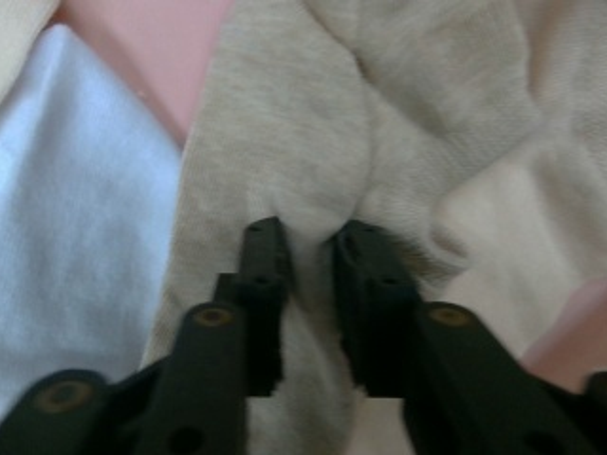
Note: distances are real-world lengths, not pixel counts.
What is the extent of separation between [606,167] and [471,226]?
0.108ft

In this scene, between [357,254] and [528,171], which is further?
[528,171]

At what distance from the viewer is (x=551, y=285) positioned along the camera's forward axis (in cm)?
11.7

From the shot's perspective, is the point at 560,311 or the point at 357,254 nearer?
the point at 357,254

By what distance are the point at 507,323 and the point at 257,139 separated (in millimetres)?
86

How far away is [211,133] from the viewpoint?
0.349ft

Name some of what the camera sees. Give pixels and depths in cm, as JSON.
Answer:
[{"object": "beige sock", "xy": [401, 114], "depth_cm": 10.1}, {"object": "white cloth", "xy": [61, 200], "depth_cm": 9.3}]

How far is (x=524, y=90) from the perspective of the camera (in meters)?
0.098

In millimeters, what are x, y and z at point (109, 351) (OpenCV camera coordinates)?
(-49, 31, 101)

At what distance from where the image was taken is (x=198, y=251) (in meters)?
0.089

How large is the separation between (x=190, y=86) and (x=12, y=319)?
0.072 m

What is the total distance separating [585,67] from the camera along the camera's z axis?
0.313 ft

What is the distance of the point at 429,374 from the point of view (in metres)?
0.064

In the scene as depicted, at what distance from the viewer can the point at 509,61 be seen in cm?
9.7

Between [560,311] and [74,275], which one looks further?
[560,311]

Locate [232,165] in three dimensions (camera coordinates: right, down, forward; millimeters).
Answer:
(-18, -16, 103)

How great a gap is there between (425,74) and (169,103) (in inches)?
2.60

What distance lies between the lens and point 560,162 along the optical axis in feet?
0.344
